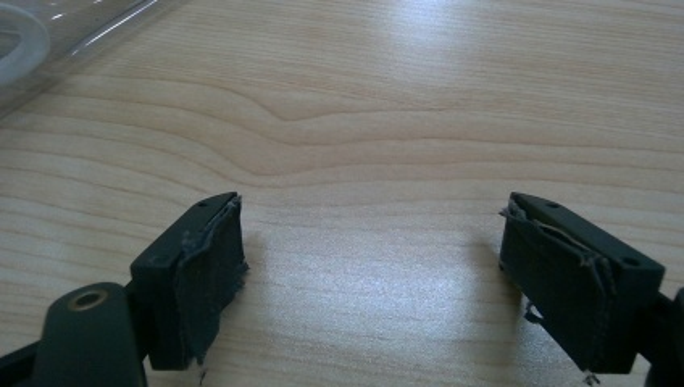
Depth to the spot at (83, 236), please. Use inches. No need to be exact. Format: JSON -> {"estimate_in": 4}
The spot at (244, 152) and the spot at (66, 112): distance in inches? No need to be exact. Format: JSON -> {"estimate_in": 3}
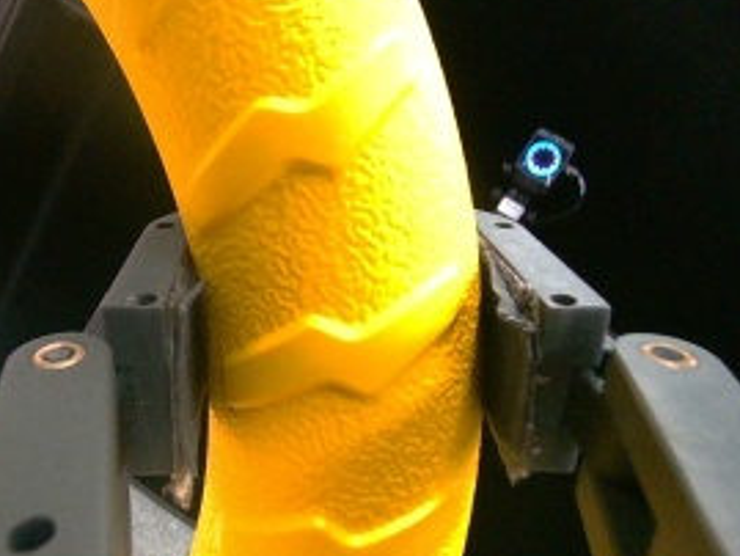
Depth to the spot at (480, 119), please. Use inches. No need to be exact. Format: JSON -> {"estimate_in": 41}
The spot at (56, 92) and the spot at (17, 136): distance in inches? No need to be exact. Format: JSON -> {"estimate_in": 6}
